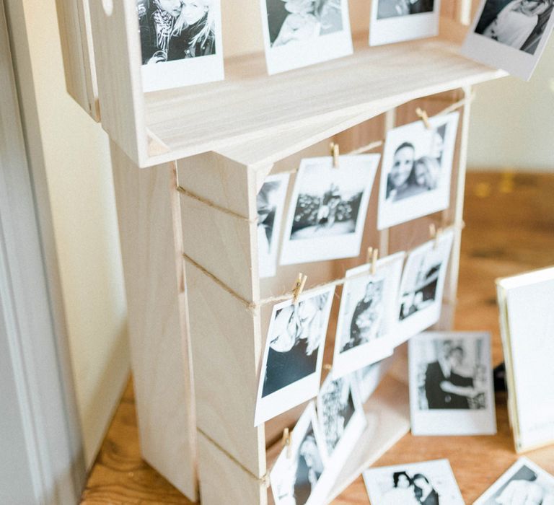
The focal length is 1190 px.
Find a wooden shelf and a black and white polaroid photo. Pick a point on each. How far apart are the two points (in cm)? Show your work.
Wooden shelf: pixel (301, 99), depth ≈ 104.2 cm
Black and white polaroid photo: pixel (293, 353), depth ≈ 106.3 cm
Difference across the image ≈ 22.3 cm
Depth difference = 106.3 − 104.2 = 2.1 cm
Total distance = √(difference across the image² + depth difference²) = √(22.3² + 2.1²) = 22.4 cm
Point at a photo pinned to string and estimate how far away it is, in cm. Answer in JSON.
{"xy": [367, 315], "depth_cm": 117.4}
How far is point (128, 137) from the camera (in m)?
0.93
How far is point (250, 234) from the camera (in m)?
0.97
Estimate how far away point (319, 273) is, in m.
1.30
